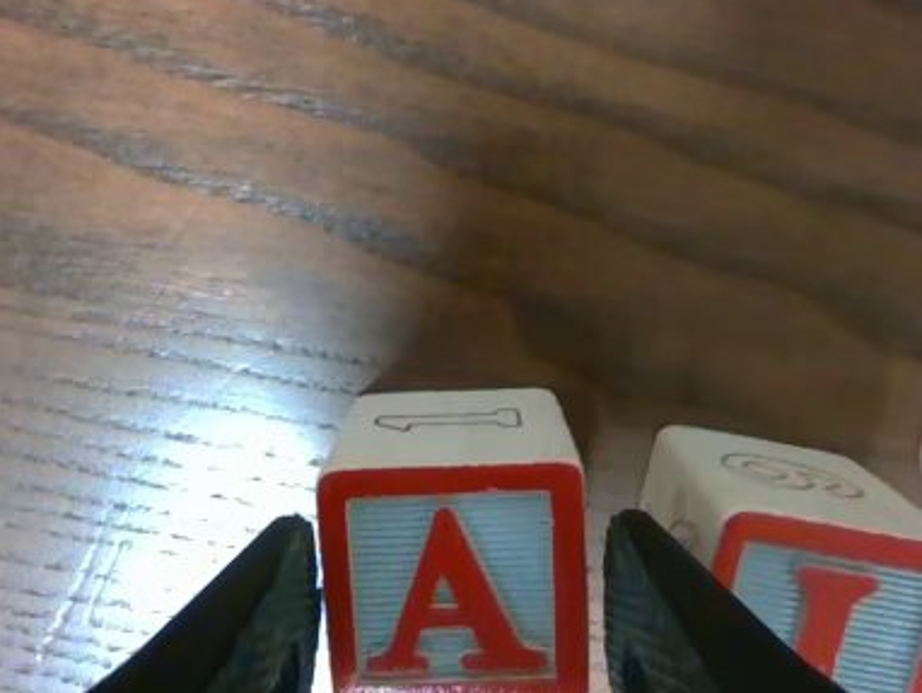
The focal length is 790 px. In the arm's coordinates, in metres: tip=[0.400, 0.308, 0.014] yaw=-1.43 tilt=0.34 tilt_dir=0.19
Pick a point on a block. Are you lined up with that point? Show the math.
Block: at (450, 481)
Going straight down, the gripper lands at: (449, 574)
Gap right in the image ≈ 0.001 m
Gap up in the image ≈ 0.014 m
Image right, in the arm's axes = (cos(yaw), sin(yaw)) = (cos(-1.43), sin(-1.43)) = (0.140, -0.990)
Image up, in the arm's axes = (-sin(yaw), cos(yaw)) = (0.990, 0.140)
Move = gap right × image right + gap up × image up = 0.001 × (0.140, -0.990) + 0.014 × (0.990, 0.140) = (0.014, 0.001) m
Goal = tip + move = (0.400, 0.308) + (0.014, 0.001) = (0.414, 0.309) m
Distance to move = √(0.014² + 0.001²) = 0.014 m
Lined up (within 0.02 m)? 0.014 < 0.02, so yes
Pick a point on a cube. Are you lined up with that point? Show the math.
Cube: at (841, 566)
Going straight down, the gripper lands at: (449, 574)
Gap right in the image ≈ 0.043 m
Gap up in the image ≈ 0.005 m
Image right, in the arm's axes = (cos(yaw), sin(yaw)) = (cos(-1.43), sin(-1.43)) = (0.140, -0.990)
Image up, in the arm's axes = (-sin(yaw), cos(yaw)) = (0.990, 0.140)
Move = gap right × image right + gap up × image up = 0.043 × (0.140, -0.990) + 0.005 × (0.990, 0.140) = (0.011, -0.042) m
Goal = tip + move = (0.400, 0.308) + (0.011, -0.042) = (0.411, 0.266) m
Distance to move = √(0.011² + (-0.042)²) = 0.043 m
Lined up (within 0.02 m)? 0.043 ≥ 0.02, so no
